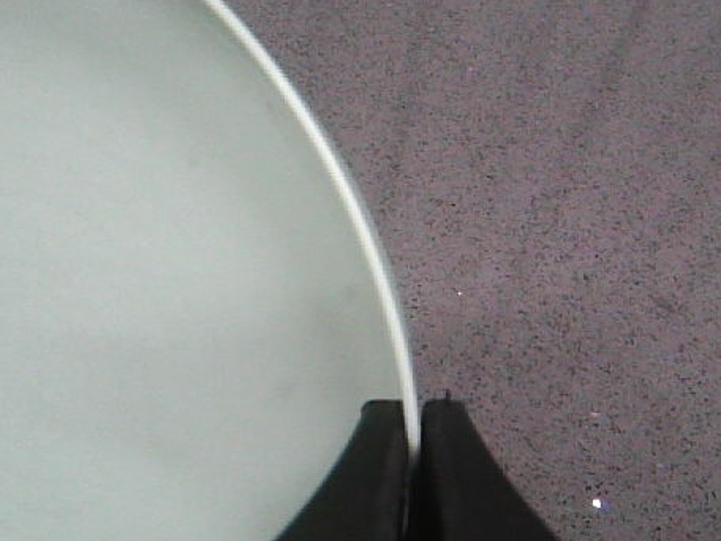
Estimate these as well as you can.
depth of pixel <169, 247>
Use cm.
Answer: 15.2 cm
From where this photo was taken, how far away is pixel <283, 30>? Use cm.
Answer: 58.2 cm
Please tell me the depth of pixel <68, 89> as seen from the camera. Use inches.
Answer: 5.8 in
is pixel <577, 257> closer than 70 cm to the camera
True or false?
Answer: True
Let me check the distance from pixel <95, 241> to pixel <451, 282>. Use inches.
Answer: 12.4 in
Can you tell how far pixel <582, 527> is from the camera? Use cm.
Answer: 37.4 cm
